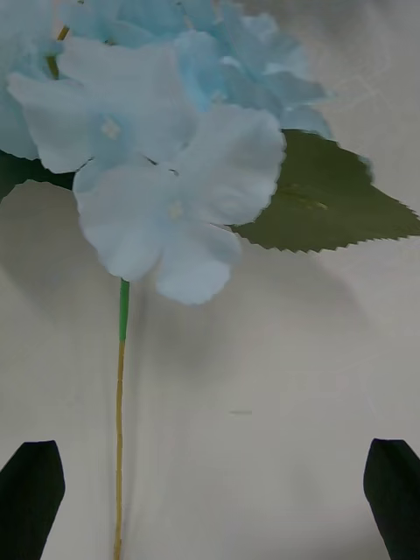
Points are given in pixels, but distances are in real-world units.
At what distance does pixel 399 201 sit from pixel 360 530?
0.168 m

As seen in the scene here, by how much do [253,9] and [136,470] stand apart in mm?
260

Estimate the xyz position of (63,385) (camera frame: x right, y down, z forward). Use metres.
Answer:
(-0.085, 0.062, 0.205)

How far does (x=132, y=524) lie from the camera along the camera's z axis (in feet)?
0.654

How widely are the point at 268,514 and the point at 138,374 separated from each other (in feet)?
0.340

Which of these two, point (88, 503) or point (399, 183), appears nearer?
point (399, 183)

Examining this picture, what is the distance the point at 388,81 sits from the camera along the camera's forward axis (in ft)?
0.546

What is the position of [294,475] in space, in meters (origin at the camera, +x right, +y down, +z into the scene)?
(0.047, 0.103, 0.181)

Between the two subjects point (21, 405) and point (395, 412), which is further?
point (21, 405)

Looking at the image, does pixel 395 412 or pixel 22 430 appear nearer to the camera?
pixel 395 412

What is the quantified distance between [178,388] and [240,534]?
8.6 cm

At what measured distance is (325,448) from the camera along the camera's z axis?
0.582ft

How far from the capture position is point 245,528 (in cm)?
18.7

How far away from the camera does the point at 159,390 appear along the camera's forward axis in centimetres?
19.4

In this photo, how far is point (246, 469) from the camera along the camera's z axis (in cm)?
18.6

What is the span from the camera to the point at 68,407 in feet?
0.671

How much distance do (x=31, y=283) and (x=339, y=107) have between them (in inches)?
7.75

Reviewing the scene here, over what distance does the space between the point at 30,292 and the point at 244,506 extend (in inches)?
6.83

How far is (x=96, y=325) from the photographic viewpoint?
0.654ft

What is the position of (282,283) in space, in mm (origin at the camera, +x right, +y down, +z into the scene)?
(40, 1, 179)

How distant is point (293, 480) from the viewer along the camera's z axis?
181 mm
